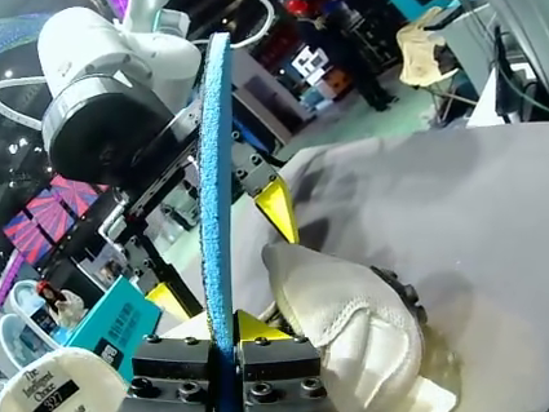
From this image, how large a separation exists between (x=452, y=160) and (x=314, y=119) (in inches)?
211.68

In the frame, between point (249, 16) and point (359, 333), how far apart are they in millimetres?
5914

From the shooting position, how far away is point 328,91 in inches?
195.46

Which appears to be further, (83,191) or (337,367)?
(83,191)

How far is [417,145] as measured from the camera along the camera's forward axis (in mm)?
323

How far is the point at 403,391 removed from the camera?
8.9 centimetres

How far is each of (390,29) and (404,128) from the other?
2.583m

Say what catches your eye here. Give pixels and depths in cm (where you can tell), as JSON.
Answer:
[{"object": "insole", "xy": [213, 200]}, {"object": "shoe", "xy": [353, 336], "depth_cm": 8.8}]

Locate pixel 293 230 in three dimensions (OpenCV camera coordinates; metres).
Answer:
(0.011, 0.014, 0.154)

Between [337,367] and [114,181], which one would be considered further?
[114,181]

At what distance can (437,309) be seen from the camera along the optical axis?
0.490ft

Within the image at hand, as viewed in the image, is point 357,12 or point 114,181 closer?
point 114,181

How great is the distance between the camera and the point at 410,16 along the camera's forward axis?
5.580ft

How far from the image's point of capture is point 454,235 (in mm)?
182

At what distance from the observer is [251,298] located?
36.0 cm

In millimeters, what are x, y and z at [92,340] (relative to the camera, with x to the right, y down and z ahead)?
(-317, 242, 364)

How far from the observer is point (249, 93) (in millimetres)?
5153

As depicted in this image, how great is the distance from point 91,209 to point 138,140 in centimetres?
574.5
